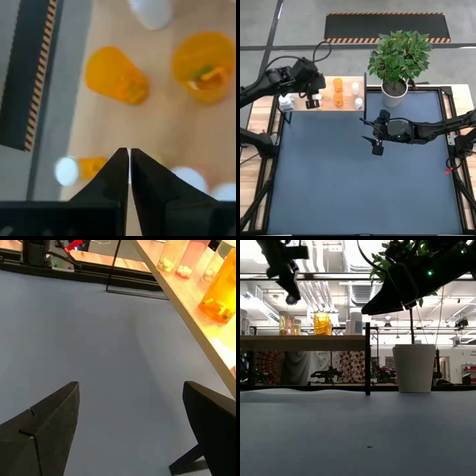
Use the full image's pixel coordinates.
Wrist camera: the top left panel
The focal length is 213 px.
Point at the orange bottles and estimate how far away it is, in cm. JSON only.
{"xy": [116, 75], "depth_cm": 18.8}
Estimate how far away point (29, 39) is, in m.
1.828
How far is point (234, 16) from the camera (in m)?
0.196
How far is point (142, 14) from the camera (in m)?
0.201
